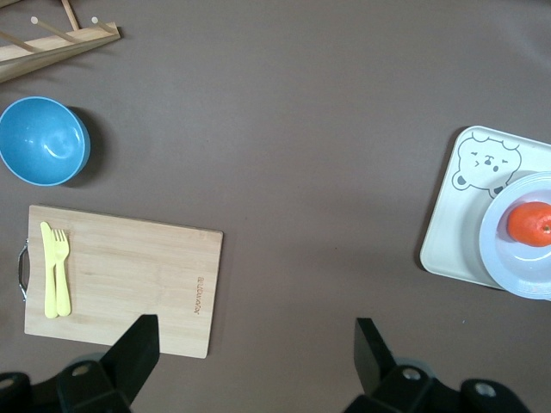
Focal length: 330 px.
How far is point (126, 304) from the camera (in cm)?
59.1
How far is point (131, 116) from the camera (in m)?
0.56
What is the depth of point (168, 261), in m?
0.58
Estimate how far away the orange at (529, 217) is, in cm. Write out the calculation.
Real size ≈ 7.2 cm
Endpoints: (529, 202), (529, 244)
Apparent size = 244 - 202 = 42 px
Depth = focal length × real size / apparent size = 330 × 7.2 / 42 = 56.6 cm
